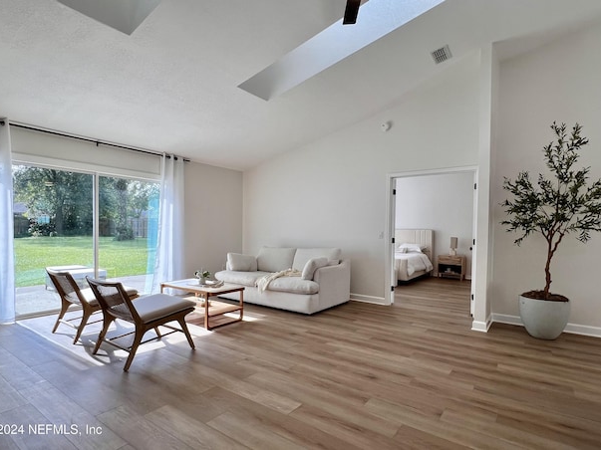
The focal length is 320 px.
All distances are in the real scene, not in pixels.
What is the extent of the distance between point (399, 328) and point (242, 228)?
4007mm

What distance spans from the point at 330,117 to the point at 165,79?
2.45 metres

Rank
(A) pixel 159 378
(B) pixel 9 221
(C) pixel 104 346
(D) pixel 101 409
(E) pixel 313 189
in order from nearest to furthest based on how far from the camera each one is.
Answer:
(D) pixel 101 409 < (A) pixel 159 378 < (C) pixel 104 346 < (B) pixel 9 221 < (E) pixel 313 189

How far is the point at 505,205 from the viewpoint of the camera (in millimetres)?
3997

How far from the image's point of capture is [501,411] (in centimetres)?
204

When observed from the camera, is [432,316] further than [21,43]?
Yes

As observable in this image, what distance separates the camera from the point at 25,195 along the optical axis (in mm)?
4071

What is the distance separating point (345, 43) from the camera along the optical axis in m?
3.56

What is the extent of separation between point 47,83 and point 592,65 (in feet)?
19.3

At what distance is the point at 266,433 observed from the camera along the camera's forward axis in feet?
5.99

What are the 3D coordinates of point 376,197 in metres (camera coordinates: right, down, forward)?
(1.20, -0.43, 5.01)

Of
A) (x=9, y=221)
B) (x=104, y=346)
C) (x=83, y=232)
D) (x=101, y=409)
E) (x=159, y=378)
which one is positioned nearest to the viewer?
(x=101, y=409)

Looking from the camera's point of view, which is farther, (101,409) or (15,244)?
(15,244)

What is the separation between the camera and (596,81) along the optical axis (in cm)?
356

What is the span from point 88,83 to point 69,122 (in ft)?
3.33

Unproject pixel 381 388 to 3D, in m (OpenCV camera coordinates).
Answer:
(0.59, 1.21, 2.33)

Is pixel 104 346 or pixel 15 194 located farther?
pixel 15 194

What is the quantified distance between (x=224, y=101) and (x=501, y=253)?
4.07 metres

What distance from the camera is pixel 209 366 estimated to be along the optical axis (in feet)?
8.88

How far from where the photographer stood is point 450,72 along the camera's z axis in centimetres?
422

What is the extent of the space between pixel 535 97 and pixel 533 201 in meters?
1.40

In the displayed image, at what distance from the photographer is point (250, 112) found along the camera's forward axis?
4.42 m

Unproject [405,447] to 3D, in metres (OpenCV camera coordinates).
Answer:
(0.56, 1.20, 1.70)
